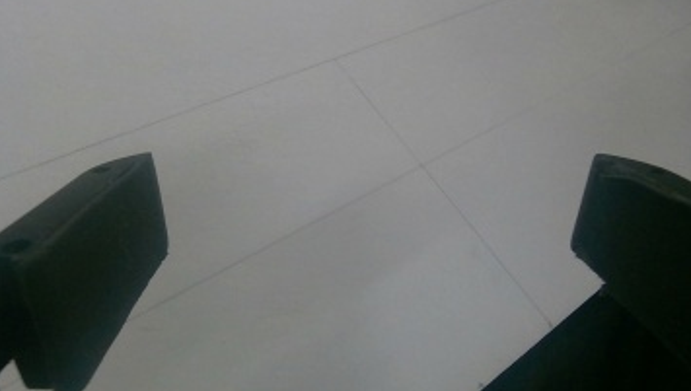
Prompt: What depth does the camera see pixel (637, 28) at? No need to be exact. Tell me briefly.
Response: Estimated at 14 inches.

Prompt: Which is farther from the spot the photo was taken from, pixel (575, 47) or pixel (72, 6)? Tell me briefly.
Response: Looks like pixel (575, 47).

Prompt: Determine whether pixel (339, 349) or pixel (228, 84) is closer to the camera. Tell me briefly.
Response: Pixel (339, 349), it seems.

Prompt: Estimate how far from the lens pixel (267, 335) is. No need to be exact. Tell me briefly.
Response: Around 7 inches.

